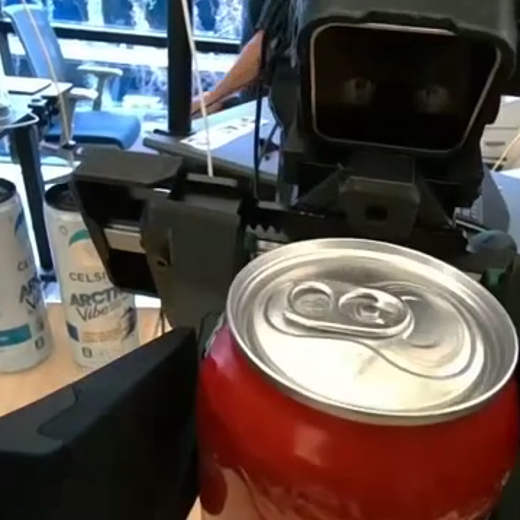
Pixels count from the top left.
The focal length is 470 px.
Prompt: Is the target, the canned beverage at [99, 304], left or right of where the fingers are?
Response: left

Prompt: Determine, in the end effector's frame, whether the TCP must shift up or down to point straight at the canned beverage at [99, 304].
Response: down

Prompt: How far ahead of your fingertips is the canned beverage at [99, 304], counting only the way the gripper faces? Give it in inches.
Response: about 9.2 inches

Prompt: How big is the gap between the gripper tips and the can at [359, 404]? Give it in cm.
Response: about 3.9 centimetres

